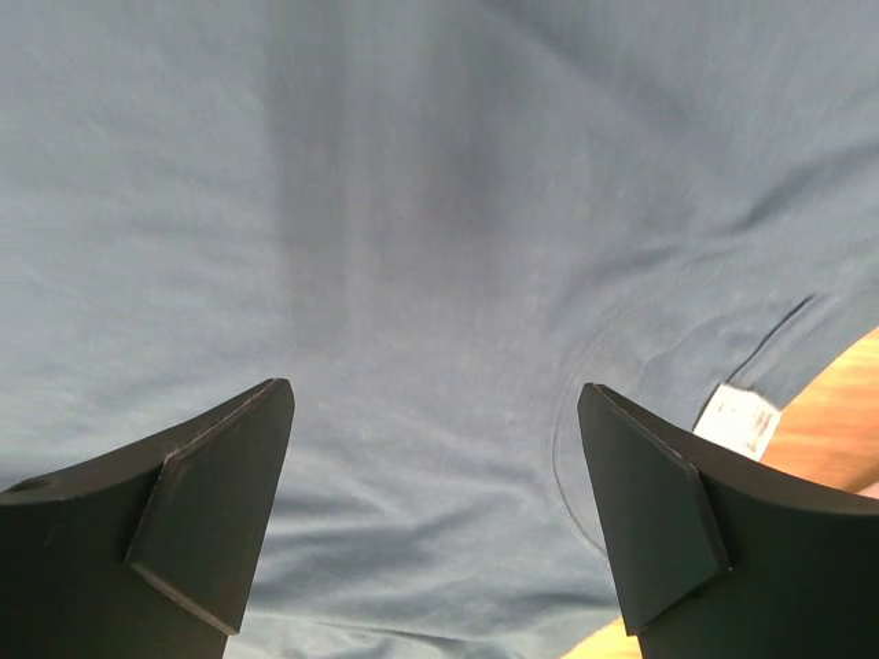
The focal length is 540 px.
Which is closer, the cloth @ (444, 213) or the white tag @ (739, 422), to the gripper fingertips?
The cloth

